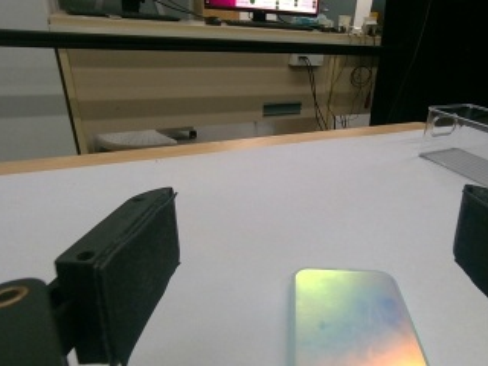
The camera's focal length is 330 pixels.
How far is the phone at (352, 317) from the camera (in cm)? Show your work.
Physical size: about 7.5 cm
Endpoints: (295, 317), (409, 317)
Size in the image = 409 - 295 = 114 px
Depth = focal length * physical size / size in the image = 330 * 7.5 / 114 = 21.7 cm
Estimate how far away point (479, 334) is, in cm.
20.8
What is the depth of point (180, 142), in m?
2.060
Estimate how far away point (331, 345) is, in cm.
19.4
